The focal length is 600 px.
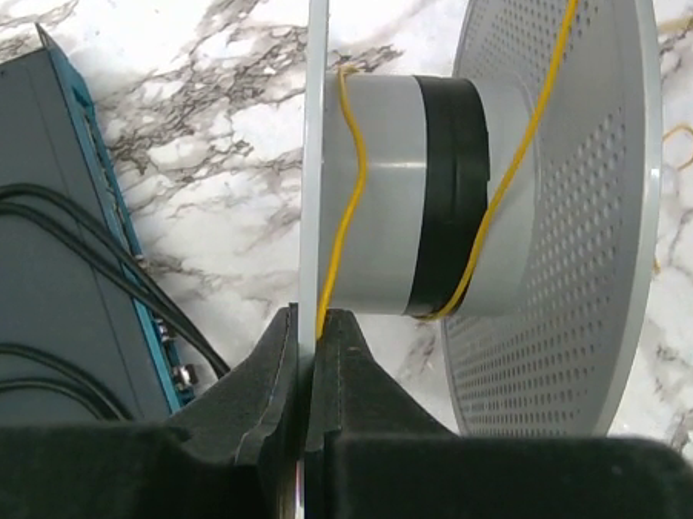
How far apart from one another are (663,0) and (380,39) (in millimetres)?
204

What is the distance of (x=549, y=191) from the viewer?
0.513 feet

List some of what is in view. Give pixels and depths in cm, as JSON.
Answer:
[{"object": "spool", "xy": [403, 220], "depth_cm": 17.2}]

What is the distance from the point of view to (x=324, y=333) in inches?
4.80

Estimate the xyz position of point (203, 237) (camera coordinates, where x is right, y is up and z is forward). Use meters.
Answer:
(-0.093, 0.015, 0.392)

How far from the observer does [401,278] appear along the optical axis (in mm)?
179

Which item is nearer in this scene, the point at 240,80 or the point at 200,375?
the point at 200,375

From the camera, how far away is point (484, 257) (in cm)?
17.4

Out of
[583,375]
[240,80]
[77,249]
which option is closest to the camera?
[583,375]

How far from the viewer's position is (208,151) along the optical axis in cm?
40.2

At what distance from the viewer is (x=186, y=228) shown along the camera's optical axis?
0.39 metres

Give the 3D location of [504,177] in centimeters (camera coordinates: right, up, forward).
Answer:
(4.5, 2.3, 16.9)

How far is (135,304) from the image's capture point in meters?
0.34

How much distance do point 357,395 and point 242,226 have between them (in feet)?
1.03

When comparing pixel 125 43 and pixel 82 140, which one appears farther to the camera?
pixel 125 43

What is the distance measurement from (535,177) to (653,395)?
0.894 feet

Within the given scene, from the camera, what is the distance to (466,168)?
172 mm

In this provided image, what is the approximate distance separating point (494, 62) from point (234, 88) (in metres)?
0.25
